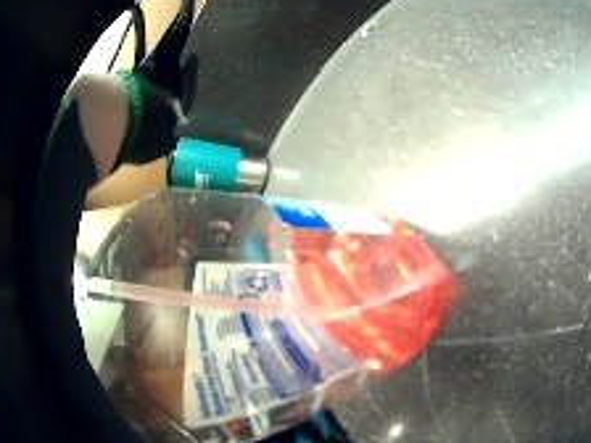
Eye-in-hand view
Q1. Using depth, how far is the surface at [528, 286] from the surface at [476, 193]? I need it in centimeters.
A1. 5.9 centimeters.

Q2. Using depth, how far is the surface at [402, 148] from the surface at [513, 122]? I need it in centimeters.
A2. 8.1 centimeters.

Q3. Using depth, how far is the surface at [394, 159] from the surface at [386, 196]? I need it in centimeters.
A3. 3.0 centimeters.

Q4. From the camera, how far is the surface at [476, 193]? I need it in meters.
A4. 0.079 meters.

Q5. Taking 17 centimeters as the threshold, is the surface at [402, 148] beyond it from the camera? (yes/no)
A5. No.

